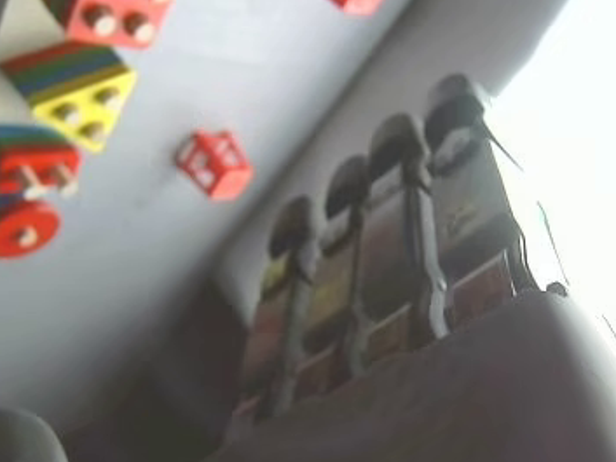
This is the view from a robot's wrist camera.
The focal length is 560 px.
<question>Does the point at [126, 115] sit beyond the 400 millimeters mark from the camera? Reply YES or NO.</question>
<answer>NO</answer>
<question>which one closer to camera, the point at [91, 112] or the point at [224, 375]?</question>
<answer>point at [91, 112]</answer>
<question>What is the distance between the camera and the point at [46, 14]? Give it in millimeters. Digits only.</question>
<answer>222</answer>
